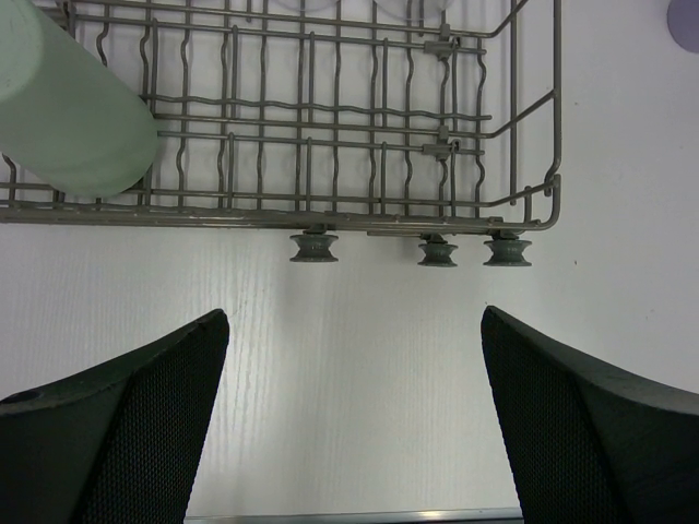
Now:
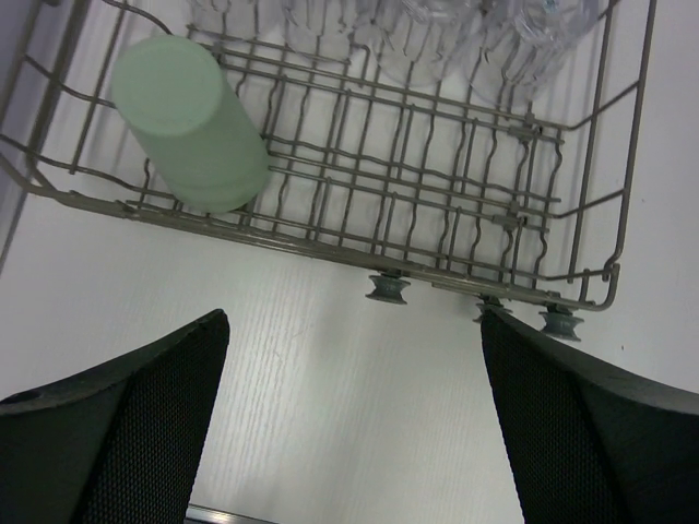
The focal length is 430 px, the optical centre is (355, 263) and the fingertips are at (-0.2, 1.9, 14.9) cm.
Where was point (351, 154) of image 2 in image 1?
[252, 102]
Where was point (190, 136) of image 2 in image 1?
[17, 101]
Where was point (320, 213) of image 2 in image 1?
[230, 176]
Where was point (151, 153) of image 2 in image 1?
out of view
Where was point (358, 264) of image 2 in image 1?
[283, 226]
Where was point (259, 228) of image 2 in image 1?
[163, 206]
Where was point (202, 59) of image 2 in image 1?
out of view
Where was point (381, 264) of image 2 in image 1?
[309, 221]
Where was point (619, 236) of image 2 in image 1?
[556, 144]
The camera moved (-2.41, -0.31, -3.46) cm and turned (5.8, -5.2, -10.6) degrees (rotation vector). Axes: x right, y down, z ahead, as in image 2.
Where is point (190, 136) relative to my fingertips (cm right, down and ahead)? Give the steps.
In image 1: (17, 101)
Lens distortion: small
Corrected for the turn = (17, 101) rotated by (-5.8, 5.2, 10.6) degrees = (114, 107)
Disparity in x = 114 - 190 = -76 px
Pixels from centre = 114 - 355 = -241 px
Depth = (focal length × move right - pixels from centre × move ahead) / disparity = (430 × (-2.41) - (-241) × (-3.46)) / (-76) = (-1036.3 - 833.86) / (-76) = -1870.16 / (-76) = 24.6 cm
Right of the camera ≈ -9.6 cm
Down from the camera ≈ -7.4 cm
Offset = (right, down, depth) - fingertips = (-9.6, -7.4, 24.6) - (-0.2, 1.9, 14.9) = (-9.4, -9.3, 9.7) cm
Would closing now pinch that exact spot? no
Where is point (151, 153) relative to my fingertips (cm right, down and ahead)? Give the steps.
In image 1: out of view, so can't triangulate
Estimated depth ≈ 25.9 cm
Right of the camera ≈ -12.5 cm
Down from the camera ≈ -6.7 cm
Offset = (right, down, depth) - fingertips = (-12.5, -6.7, 25.9) - (-0.2, 1.9, 14.9) = (-12.3, -8.6, 11.0) cm
Would closing now pinch that exact spot? no
